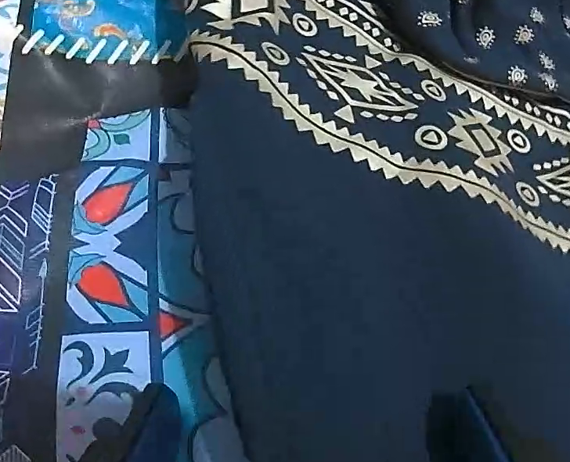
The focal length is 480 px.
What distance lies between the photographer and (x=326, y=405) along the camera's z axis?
0.325 ft

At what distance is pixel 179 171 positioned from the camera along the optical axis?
174mm

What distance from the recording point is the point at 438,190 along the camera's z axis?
0.467 ft

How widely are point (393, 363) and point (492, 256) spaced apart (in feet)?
0.168

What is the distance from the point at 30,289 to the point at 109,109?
83 millimetres

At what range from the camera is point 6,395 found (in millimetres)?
109

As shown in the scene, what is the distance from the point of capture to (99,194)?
161 mm

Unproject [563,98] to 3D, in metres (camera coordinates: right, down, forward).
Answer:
(0.124, -0.063, 0.186)

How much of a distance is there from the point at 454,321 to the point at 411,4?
135 millimetres

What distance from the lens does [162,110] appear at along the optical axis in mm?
188

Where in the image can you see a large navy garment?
(397, 313)

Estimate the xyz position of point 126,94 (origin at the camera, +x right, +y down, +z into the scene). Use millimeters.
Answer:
(-65, -57, 186)

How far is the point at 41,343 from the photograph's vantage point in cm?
12.1

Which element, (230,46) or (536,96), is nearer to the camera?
(230,46)

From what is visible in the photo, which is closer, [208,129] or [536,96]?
[208,129]

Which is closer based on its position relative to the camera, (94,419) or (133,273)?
(94,419)

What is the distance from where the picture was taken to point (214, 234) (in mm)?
120

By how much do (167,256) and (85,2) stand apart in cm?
12.8
